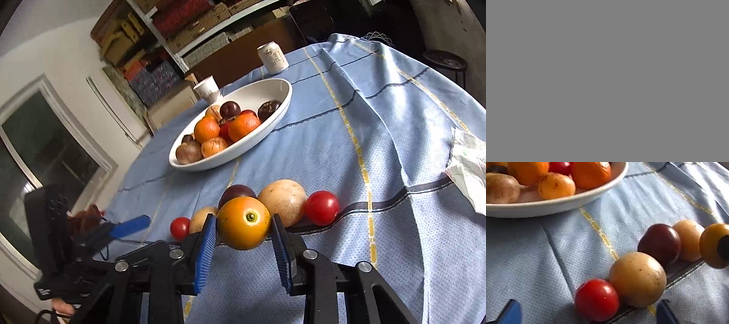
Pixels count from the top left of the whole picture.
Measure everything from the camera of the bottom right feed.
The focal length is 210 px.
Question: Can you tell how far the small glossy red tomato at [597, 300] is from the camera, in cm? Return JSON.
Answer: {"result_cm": 13.3}

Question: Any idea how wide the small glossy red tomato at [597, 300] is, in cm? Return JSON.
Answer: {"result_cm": 2.9}

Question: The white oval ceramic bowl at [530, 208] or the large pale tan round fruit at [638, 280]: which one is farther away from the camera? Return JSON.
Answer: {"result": "white oval ceramic bowl"}

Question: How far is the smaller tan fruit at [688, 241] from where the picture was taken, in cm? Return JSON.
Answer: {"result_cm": 18.1}

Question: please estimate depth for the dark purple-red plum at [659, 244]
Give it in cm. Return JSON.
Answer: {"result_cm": 16.5}

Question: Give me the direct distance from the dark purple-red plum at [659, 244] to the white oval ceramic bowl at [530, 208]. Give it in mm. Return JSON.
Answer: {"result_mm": 113}

